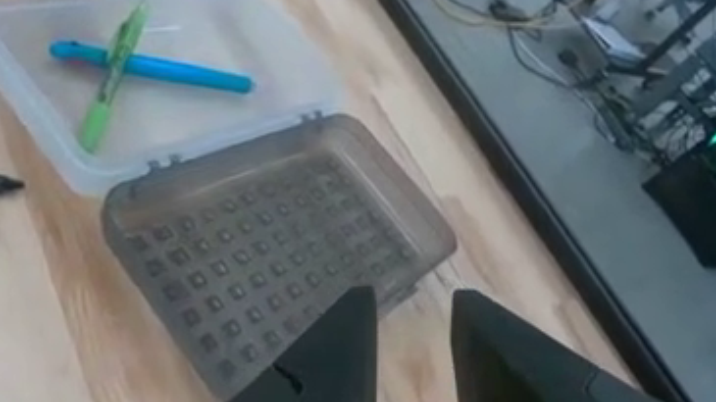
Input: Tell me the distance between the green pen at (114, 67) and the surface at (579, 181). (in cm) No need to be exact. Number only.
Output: 248
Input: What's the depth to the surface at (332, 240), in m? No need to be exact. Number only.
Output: 0.43
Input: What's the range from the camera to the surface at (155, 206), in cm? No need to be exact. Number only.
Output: 37
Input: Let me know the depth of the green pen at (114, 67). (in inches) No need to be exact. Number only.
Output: 16
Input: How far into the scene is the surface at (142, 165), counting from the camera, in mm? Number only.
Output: 344
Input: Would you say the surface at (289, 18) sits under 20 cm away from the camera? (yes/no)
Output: No
